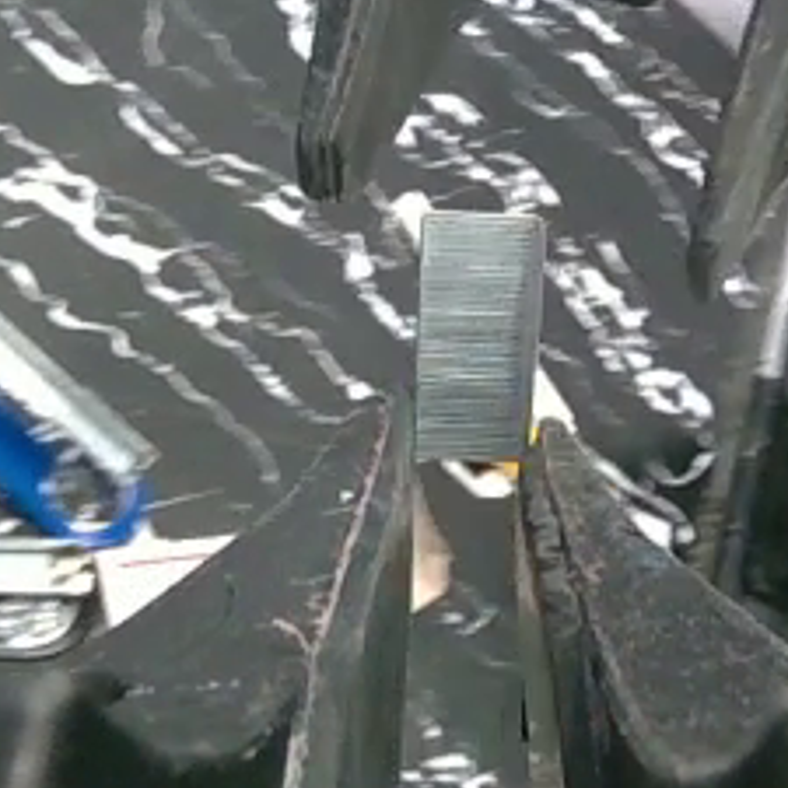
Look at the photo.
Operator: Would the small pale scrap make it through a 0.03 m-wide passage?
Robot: yes
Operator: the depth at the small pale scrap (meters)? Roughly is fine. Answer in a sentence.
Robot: That's 0.14 m.
